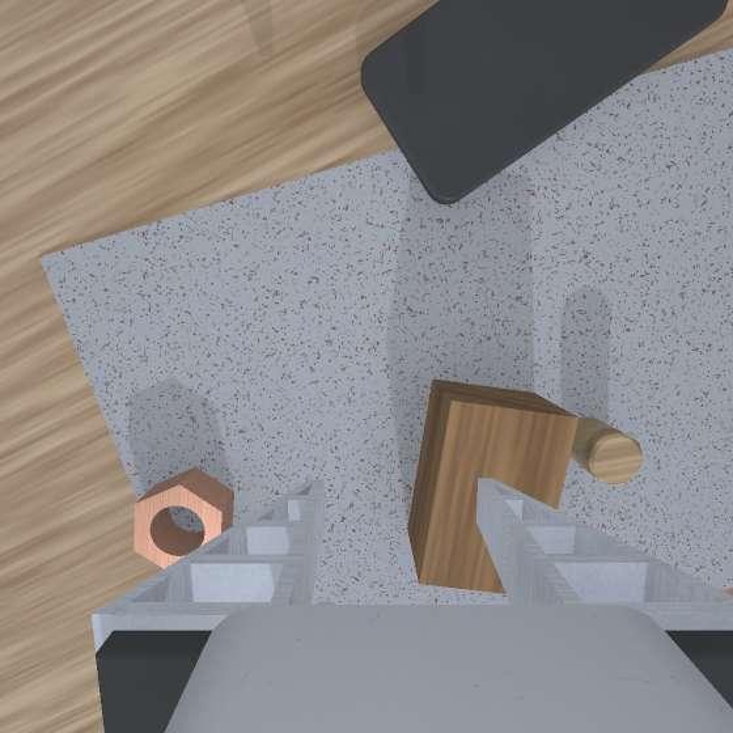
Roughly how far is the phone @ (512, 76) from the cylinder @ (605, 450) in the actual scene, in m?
About 0.160 meters.
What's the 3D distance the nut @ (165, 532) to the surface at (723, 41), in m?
About 0.330 meters.
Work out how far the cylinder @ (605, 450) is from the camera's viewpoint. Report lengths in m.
About 0.188 meters.
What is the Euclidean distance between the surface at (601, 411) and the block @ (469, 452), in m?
About 0.086 meters.
